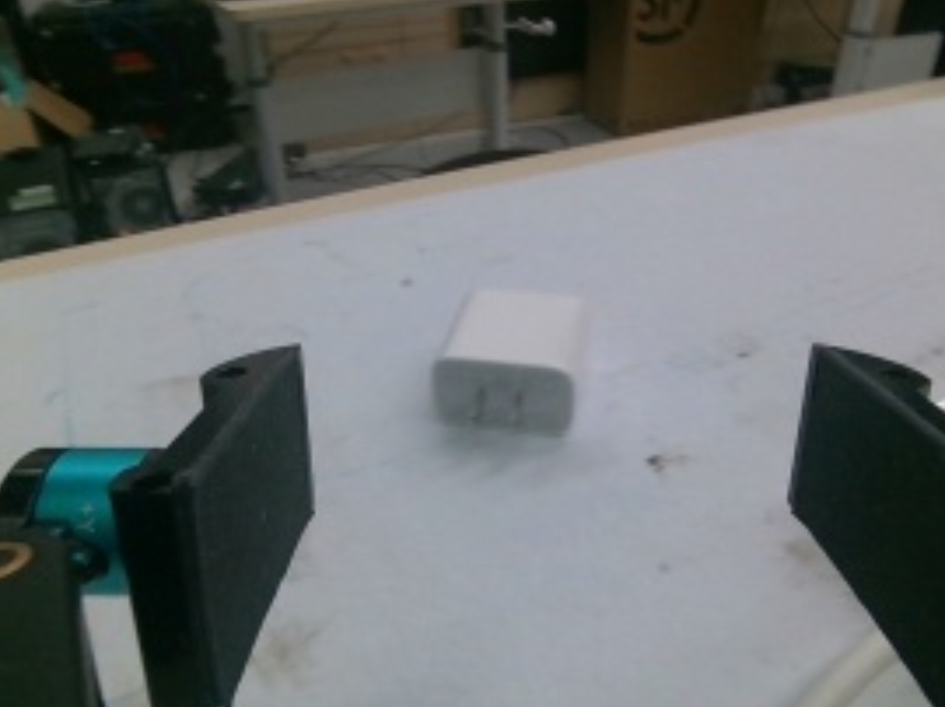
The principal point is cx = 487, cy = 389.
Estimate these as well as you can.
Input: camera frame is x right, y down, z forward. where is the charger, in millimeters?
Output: (7, -8, 244)
